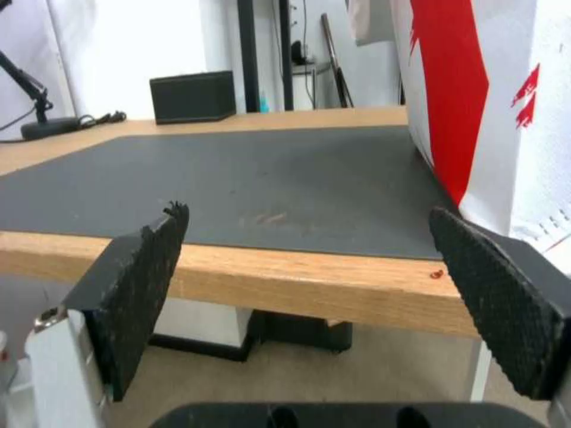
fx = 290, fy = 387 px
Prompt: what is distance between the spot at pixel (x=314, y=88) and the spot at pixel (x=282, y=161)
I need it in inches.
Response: 65.0in.

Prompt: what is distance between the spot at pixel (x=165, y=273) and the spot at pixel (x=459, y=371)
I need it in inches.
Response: 50.3in.

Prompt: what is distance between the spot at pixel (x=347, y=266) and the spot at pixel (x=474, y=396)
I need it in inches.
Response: 37.1in.

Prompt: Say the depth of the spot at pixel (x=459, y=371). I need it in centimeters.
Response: 108.4cm.

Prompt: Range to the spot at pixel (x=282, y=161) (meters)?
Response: 0.434m.

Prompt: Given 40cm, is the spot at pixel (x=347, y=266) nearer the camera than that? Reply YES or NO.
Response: YES.

